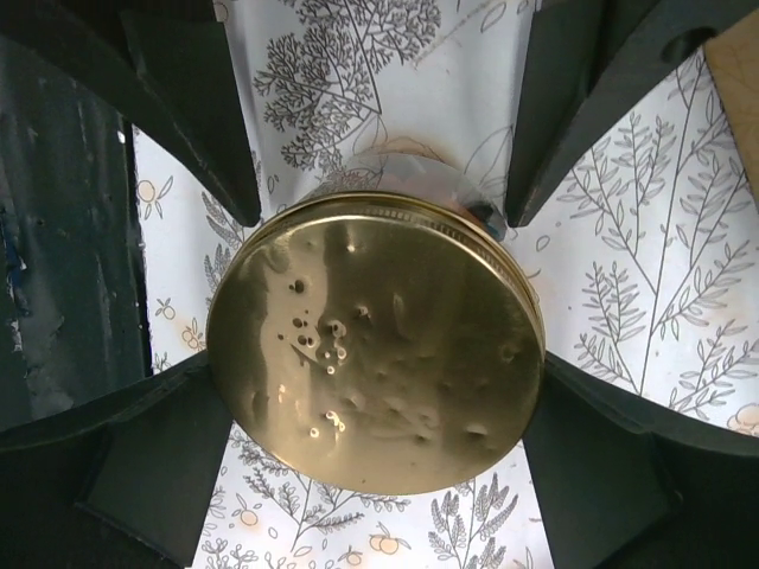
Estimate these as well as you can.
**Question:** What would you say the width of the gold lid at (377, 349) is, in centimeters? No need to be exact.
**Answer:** 8 centimeters

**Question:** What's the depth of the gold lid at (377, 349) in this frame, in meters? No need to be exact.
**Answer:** 0.11 meters

